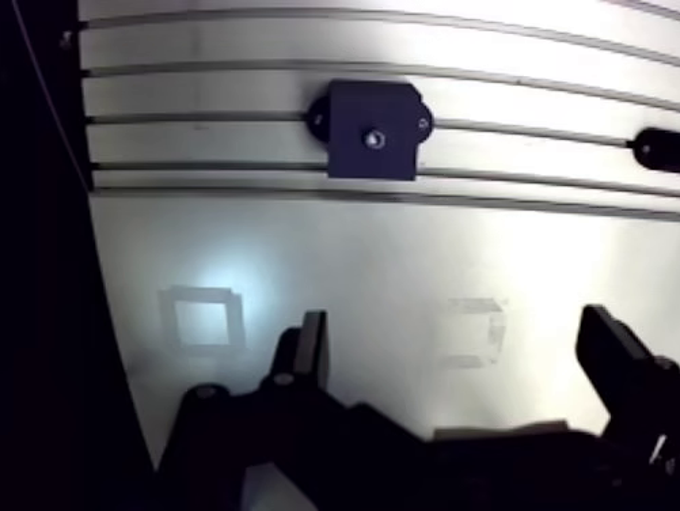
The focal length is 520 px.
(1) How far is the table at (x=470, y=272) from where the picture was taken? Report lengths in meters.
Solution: 0.544 meters
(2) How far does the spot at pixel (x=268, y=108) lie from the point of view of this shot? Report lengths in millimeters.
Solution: 477 millimeters
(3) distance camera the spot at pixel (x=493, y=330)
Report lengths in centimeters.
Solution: 57.7 centimeters
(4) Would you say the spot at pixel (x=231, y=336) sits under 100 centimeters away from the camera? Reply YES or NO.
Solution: YES
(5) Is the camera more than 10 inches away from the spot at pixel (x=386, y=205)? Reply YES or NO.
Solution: YES
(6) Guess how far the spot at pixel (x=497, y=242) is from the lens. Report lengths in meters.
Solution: 0.527 meters
